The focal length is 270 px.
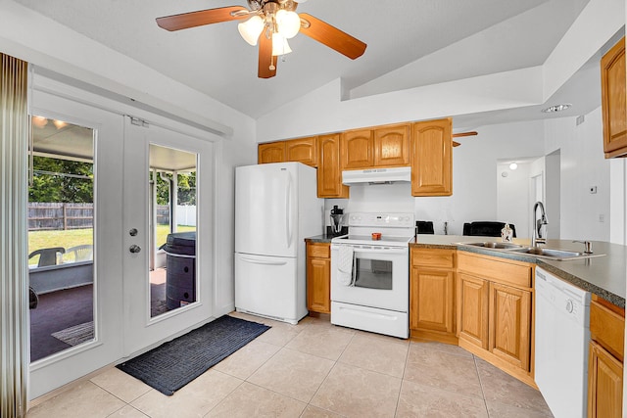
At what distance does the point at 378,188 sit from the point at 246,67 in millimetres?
1905

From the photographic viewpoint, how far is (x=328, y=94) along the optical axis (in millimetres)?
3107

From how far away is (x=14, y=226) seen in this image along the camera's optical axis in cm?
149

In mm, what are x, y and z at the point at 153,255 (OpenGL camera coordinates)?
(-1409, -414, -2393)

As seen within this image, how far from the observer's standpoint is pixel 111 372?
1.98 m

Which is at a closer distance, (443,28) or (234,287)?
(443,28)

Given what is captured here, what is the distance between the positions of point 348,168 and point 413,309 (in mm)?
1600

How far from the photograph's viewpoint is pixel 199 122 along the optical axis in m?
2.60

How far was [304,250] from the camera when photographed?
302 cm

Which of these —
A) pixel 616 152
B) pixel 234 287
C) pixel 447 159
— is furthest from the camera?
pixel 234 287

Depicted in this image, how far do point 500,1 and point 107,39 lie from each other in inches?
118

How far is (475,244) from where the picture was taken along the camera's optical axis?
2.41m

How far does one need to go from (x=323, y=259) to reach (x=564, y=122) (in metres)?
3.07

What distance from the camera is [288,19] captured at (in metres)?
1.28

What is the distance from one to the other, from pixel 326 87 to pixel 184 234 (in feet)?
7.28

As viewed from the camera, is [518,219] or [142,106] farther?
[518,219]

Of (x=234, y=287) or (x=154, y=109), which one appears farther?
(x=234, y=287)

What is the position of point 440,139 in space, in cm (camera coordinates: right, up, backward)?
(126, 69, -270)

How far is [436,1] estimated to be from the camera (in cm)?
211

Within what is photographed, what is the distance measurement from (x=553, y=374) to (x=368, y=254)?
58.0 inches

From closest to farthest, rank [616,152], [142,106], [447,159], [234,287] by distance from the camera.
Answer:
1. [616,152]
2. [142,106]
3. [447,159]
4. [234,287]

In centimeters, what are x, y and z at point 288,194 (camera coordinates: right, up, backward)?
(-26, 15, -285)

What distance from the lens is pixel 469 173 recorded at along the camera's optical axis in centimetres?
326
